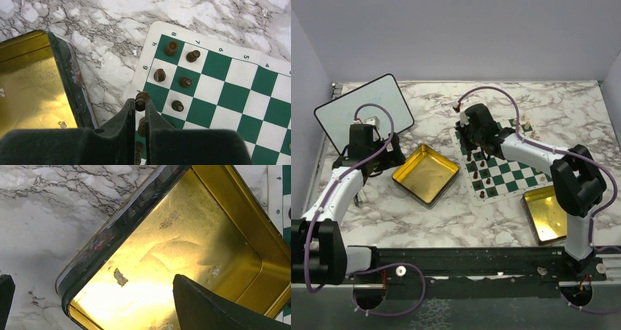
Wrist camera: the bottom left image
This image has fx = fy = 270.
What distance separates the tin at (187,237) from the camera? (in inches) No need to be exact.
11 inches or so.
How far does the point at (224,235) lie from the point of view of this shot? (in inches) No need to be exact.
It's roughly 12 inches from the lens.
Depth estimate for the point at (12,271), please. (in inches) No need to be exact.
About 8 inches from the camera.
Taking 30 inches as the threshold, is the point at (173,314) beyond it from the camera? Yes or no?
No
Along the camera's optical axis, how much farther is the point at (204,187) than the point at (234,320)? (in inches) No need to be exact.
Around 7 inches, I think.
